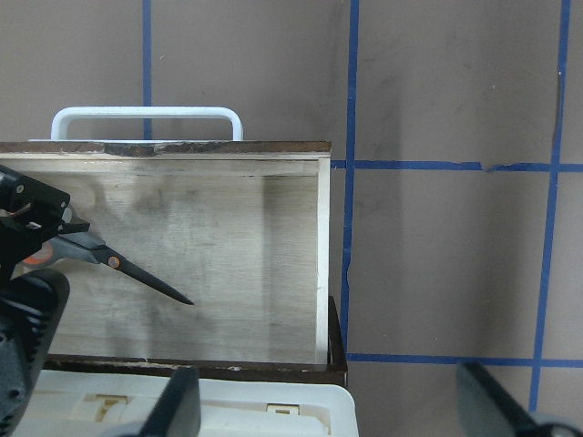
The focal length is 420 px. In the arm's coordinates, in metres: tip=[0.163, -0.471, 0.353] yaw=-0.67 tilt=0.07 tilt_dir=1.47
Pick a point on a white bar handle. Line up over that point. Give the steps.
White bar handle: at (66, 116)
Going straight down, the gripper lands at: (318, 279)
Offset right in the image ≈ -0.217 m
Offset up in the image ≈ 0.143 m
Image right, in the arm's axes = (cos(yaw), sin(yaw)) = (cos(-0.67), sin(-0.67)) = (0.784, -0.621)
Image up, in the arm's axes = (-sin(yaw), cos(yaw)) = (0.621, 0.784)
Move = offset right · image right + offset up · image up = -0.217 · (0.784, -0.621) + 0.143 · (0.621, 0.784) = (-0.081, 0.247) m
Goal = tip + move = (0.163, -0.471) + (-0.081, 0.247) = (0.082, -0.224) m
Distance to move = √((-0.081)² + 0.247²) = 0.260 m
Lined up before moving (within 0.02 m)? 0.260 ≥ 0.02, so no
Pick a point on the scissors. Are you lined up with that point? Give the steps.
Scissors: at (84, 246)
Going straight down, the gripper lands at: (318, 279)
Offset right in the image ≈ -0.204 m
Offset up in the image ≈ 0.029 m
Image right, in the arm's axes = (cos(yaw), sin(yaw)) = (cos(-0.67), sin(-0.67)) = (0.784, -0.621)
Image up, in the arm's axes = (-sin(yaw), cos(yaw)) = (0.621, 0.784)
Move = offset right · image right + offset up · image up = -0.204 · (0.784, -0.621) + 0.029 · (0.621, 0.784) = (-0.142, 0.149) m
Goal = tip + move = (0.163, -0.471) + (-0.142, 0.149) = (0.021, -0.322) m
Distance to move = √((-0.142)² + 0.149²) = 0.206 m
Lined up (within 0.02 m)? 0.206 ≥ 0.02, so no
